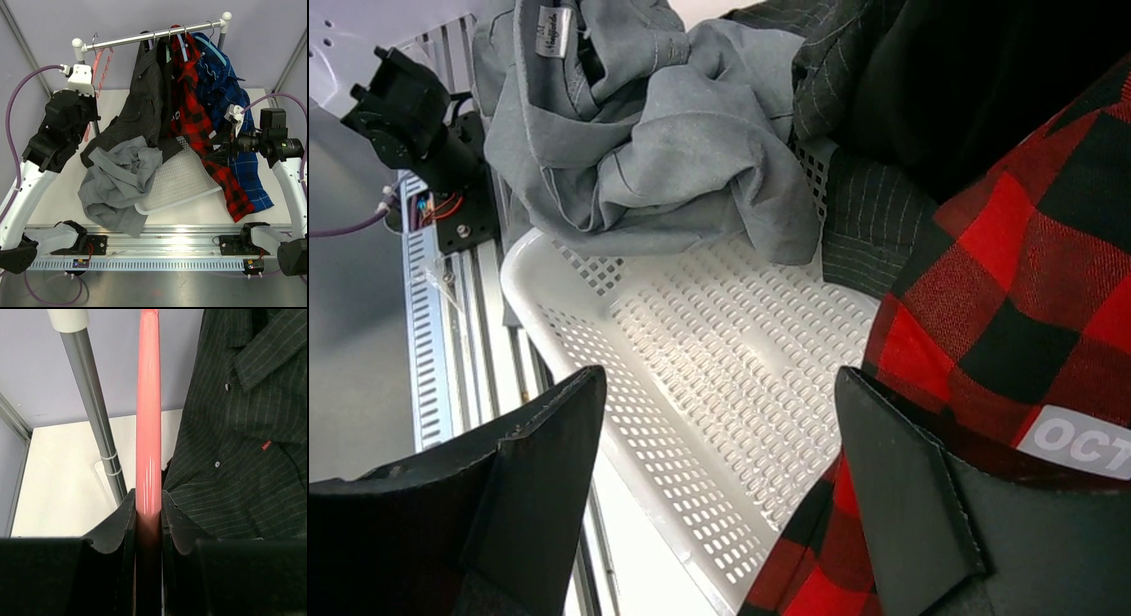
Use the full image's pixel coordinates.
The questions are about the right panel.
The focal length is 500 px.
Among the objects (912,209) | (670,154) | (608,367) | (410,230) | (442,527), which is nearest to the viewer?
(442,527)

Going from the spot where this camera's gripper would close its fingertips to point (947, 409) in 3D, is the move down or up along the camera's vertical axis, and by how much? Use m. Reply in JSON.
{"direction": "down", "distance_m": 0.027}

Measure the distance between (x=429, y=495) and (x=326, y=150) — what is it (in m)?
0.81

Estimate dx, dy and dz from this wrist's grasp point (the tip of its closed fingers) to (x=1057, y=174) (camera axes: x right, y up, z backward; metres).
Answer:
(0.118, 0.068, -0.024)

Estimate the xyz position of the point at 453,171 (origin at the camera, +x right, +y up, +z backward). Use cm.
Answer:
(-29.5, 15.4, -54.1)

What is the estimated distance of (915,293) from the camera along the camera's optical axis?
230mm

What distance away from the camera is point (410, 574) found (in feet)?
0.20

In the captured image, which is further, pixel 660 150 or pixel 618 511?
pixel 618 511

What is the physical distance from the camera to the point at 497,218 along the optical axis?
0.55m

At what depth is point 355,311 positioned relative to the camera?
54.4 cm

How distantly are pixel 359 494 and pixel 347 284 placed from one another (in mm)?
644

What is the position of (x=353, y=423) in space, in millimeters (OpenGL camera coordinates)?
(-365, -109, -488)

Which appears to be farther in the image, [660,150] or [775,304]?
[775,304]

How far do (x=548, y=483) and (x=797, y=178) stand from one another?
259 millimetres

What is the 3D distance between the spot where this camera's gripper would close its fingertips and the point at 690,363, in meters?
0.30

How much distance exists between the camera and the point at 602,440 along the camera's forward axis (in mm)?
321

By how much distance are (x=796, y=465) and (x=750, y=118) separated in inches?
10.15

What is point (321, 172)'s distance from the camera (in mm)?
645

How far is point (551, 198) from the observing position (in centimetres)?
35.4

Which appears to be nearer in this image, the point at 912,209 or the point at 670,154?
the point at 670,154

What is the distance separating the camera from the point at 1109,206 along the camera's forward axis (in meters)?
0.16

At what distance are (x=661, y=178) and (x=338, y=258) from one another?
497mm

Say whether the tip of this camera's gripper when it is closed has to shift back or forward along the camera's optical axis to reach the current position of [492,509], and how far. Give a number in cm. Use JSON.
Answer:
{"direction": "back", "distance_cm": 7.0}

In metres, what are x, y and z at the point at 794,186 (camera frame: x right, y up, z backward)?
(0.044, 0.080, -0.319)

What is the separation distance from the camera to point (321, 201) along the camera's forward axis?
62.3cm

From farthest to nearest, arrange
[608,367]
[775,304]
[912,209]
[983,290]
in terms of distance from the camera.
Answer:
[775,304], [608,367], [912,209], [983,290]

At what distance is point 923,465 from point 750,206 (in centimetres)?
24.5
